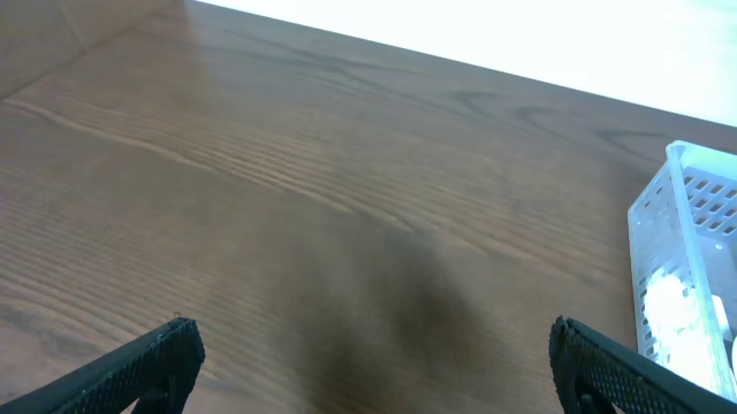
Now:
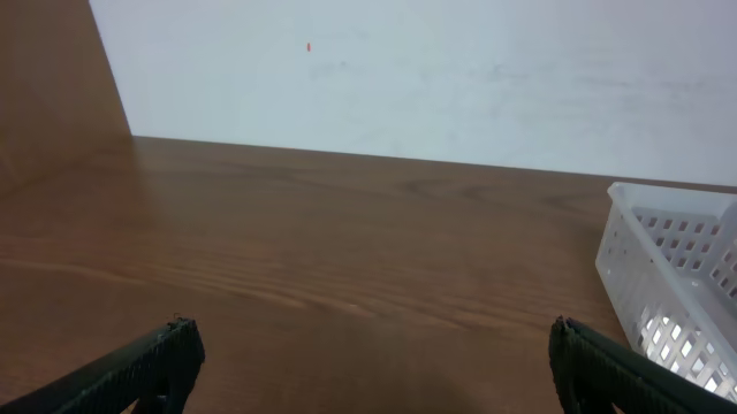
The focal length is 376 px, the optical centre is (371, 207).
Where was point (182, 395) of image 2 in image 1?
on the gripper
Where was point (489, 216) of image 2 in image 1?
[537, 144]
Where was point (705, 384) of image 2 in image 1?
[683, 345]
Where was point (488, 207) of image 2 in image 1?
[538, 133]
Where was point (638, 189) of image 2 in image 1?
[700, 151]
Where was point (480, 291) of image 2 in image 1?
[511, 221]
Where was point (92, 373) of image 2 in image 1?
on the gripper
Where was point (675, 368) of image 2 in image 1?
[664, 324]
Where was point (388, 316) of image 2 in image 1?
[423, 233]
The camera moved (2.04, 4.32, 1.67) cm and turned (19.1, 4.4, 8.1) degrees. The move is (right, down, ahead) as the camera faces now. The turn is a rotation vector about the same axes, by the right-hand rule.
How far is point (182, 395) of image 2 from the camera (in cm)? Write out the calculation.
In image 1: it moves with the camera, so can't triangulate
Estimated depth ≈ 8.7 cm
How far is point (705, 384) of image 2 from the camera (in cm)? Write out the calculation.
In image 1: (683, 345)
Lens distortion: small
Without the rotation = (683, 345) rotated by (-19.1, -4.4, -8.1) degrees = (712, 444)
Disparity in y = 444 - 384 = 60 px
Pixels from centre = 444 - 207 = 237 px
Depth = (focal length * move down - pixels from centre * move ahead) / disparity = (376 * 4.32 - 237 * 1.67) / 60 = (1624.32 - 395.79) / 60 = 1228.53 / 60 = 20.5 cm
